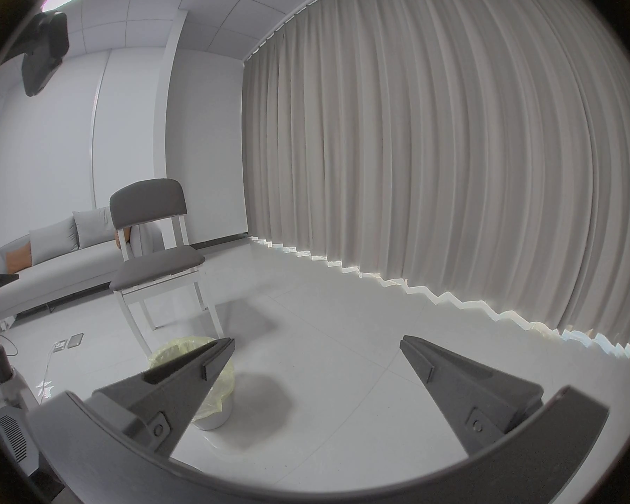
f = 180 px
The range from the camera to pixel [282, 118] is 166.1 centimetres.
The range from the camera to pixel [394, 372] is 60.4 centimetres.
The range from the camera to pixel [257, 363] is 67.5 centimetres.
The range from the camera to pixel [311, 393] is 54.7 centimetres.
